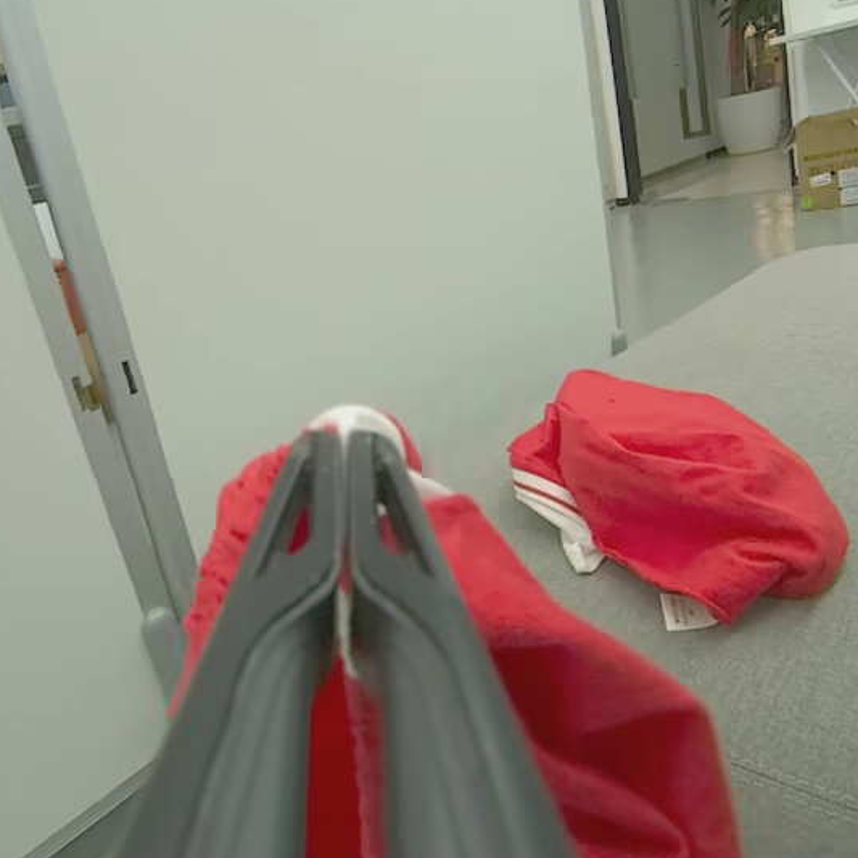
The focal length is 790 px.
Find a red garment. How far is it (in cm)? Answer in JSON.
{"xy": [701, 501], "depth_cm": 44.8}
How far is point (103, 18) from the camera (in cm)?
75.6
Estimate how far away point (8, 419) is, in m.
0.727
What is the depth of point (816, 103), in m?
3.506
